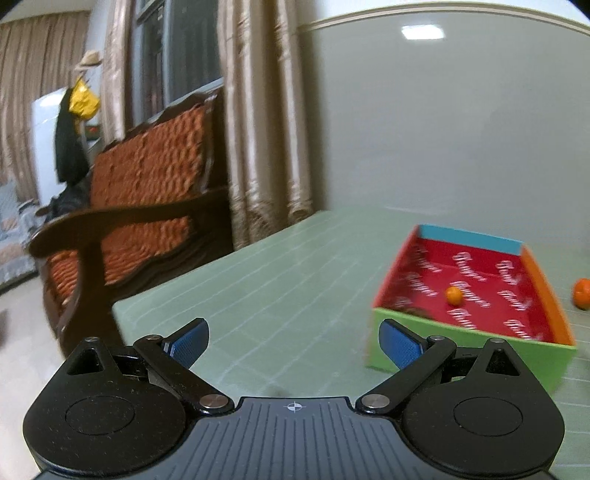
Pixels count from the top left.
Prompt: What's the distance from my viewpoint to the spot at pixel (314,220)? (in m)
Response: 0.616 metres

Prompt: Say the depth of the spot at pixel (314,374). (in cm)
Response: 20.3 centimetres

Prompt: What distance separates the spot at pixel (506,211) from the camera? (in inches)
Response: 18.5 inches

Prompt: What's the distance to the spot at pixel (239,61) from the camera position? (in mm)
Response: 572 millimetres

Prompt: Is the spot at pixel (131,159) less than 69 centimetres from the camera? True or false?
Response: False

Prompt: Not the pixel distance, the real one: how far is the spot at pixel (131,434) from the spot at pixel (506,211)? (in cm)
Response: 67.0 centimetres

